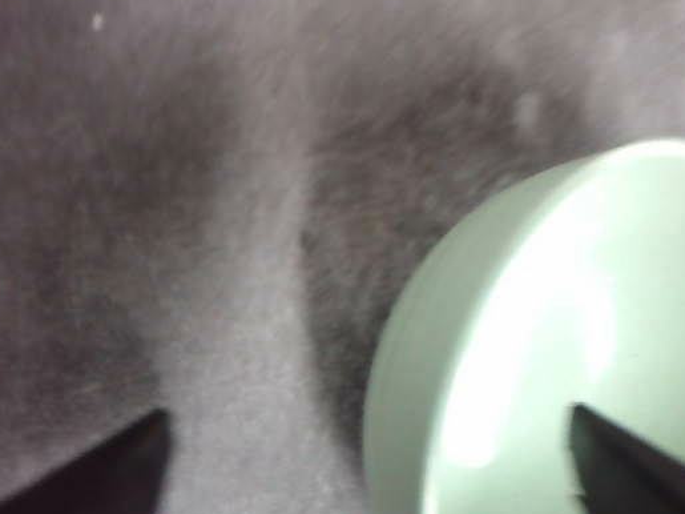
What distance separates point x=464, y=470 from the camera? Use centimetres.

About 17.4 cm

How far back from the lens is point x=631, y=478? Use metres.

About 0.091 m

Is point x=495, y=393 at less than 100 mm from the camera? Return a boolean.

False

